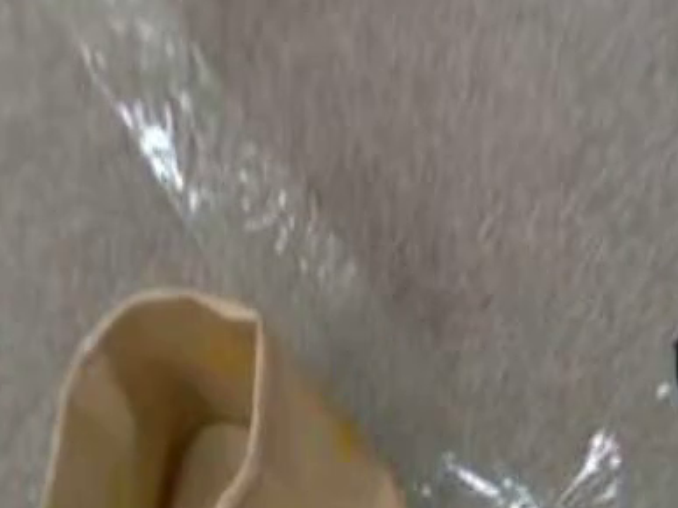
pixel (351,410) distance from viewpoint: 34.9 centimetres
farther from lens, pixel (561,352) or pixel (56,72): pixel (56,72)
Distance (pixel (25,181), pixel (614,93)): 26.5 centimetres
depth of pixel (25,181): 39.6 centimetres
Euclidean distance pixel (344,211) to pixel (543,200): 8.3 centimetres
